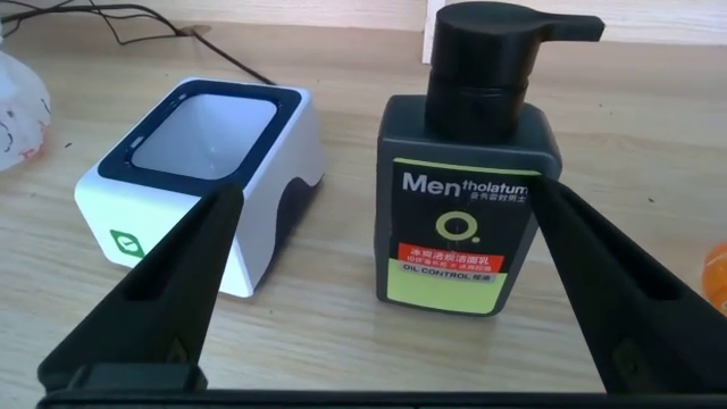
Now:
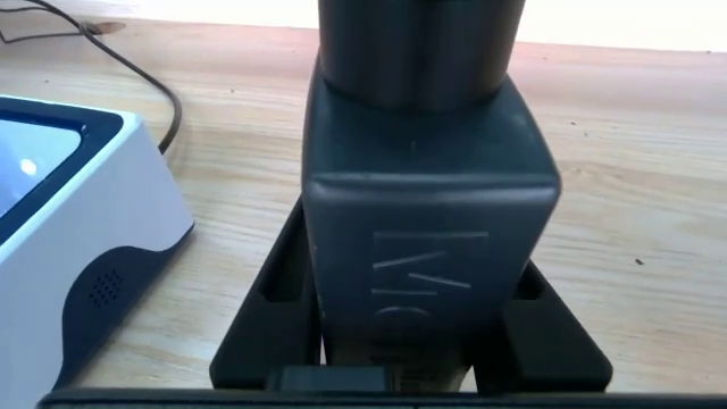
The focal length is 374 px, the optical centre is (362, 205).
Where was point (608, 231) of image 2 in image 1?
[628, 181]
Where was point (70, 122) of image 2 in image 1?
[266, 96]
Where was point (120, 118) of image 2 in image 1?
[299, 93]
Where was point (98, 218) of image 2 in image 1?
[292, 156]
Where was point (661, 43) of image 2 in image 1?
[676, 40]
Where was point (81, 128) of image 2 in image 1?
[276, 100]
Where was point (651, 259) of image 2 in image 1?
[660, 199]
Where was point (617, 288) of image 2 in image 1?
[635, 216]
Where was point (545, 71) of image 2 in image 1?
[576, 64]
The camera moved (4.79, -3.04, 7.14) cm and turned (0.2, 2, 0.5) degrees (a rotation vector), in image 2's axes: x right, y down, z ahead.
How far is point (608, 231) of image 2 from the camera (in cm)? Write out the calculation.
Match in image 1: (628, 181)
Lens distortion: small
Corrected for the turn = (628, 181) rotated by (-0.2, -2, -0.5) degrees = (609, 181)
Shift in y = 181 - 231 = -50 px
Pixels from centre = 181 - 205 = -24 px
Depth = (focal length * move down - pixels from centre * move ahead) / shift = (374 * (-3.04) - (-24) * 7.14) / (-50) = (-1136.96 - (-171.36)) / (-50) = -965.6 / (-50) = 19.3 cm
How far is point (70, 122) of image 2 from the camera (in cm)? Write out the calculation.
Match in image 1: (266, 96)
Lens distortion: small
Corrected for the turn = (266, 96) rotated by (-0.2, -2, -0.5) degrees = (251, 97)
Shift in x = 251 - 70 = 181 px
Pixels from centre = 251 - 362 = -111 px
Depth = (focal length * move right - pixels from centre * move ahead) / shift = (374 * 4.79 - (-111) * 7.14) / 181 = (1791.46 - (-792.54)) / 181 = 2584 / 181 = 14.3 cm
